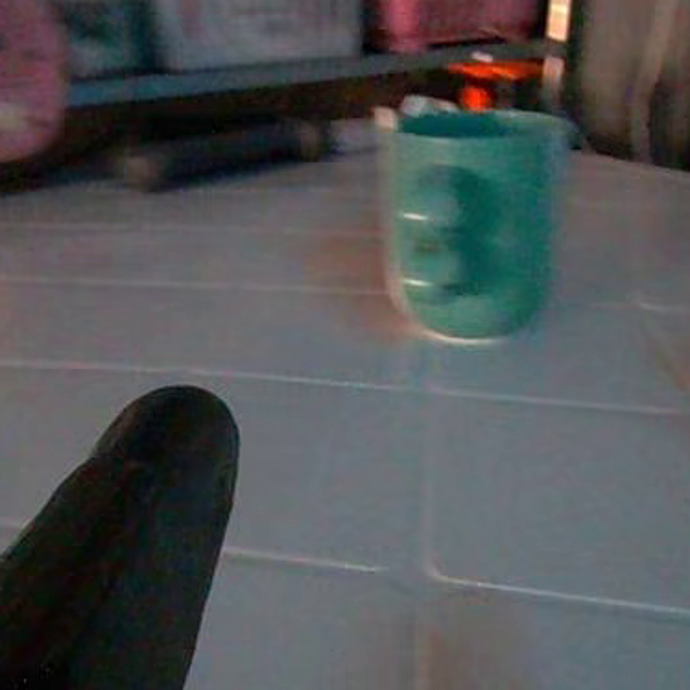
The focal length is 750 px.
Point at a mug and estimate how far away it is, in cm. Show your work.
Pixel: (469, 222)
Edges: (386, 213), (555, 232)
Apparent size = sqrt((555 - 386)^2 + (232 - 213)^2) = 170 px
Actual size ≈ 7.1 cm
Depth = focal length * actual size / apparent size = 750 * 7.1 / 170 = 31.3 cm
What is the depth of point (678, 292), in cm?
38.0
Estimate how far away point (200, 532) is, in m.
0.087
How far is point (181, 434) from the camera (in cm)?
8.7
